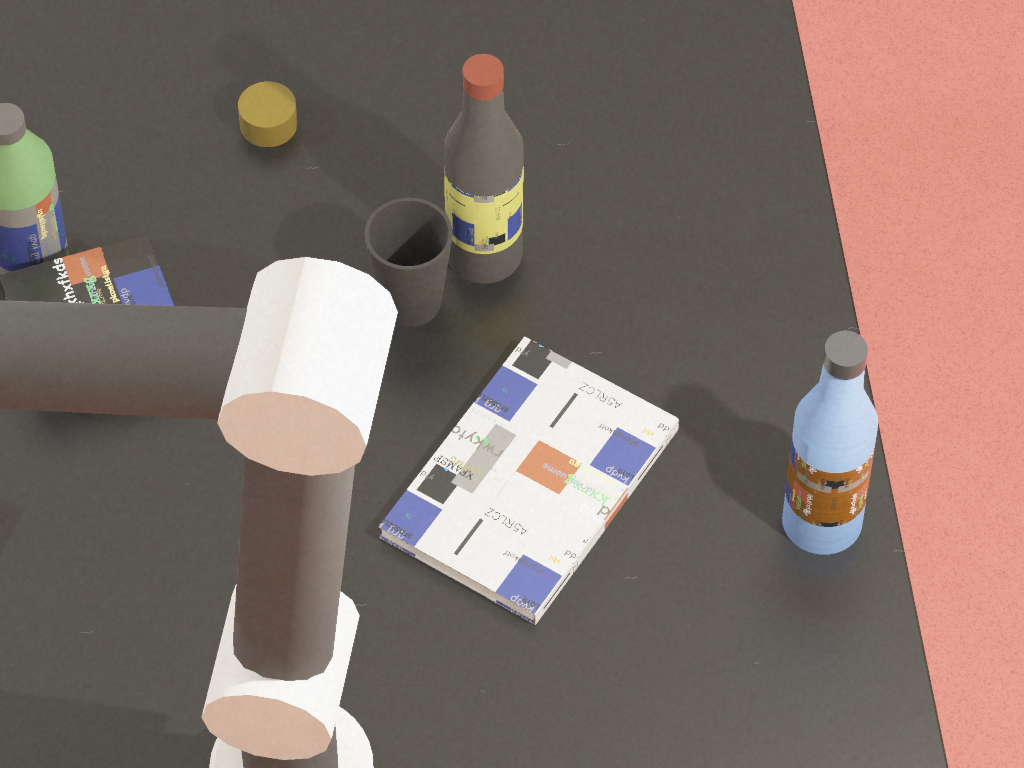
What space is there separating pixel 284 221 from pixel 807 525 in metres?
0.50

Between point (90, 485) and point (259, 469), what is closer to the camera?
point (259, 469)

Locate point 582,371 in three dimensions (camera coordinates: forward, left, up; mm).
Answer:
(2836, -54, 10)

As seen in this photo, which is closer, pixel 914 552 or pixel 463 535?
pixel 463 535

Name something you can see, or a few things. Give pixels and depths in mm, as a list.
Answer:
- bottle [484,178]: 2784 mm
- book [529,479]: 2783 mm

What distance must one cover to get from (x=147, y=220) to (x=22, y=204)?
0.509 feet

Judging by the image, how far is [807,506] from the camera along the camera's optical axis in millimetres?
2717

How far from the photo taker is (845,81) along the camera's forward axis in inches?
149.94

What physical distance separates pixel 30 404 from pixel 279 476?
0.544 ft

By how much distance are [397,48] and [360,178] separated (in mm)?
134

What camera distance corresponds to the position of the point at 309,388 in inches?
84.03

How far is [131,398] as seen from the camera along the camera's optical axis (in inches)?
87.75

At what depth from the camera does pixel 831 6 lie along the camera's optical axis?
3.86 meters

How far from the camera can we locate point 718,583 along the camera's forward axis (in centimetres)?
275.2

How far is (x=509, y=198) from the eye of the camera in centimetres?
281.7

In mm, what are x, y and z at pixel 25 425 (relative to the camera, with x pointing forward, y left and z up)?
(2826, 369, -32)

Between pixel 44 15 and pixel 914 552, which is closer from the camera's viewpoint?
pixel 44 15

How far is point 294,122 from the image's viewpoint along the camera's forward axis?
9.739ft
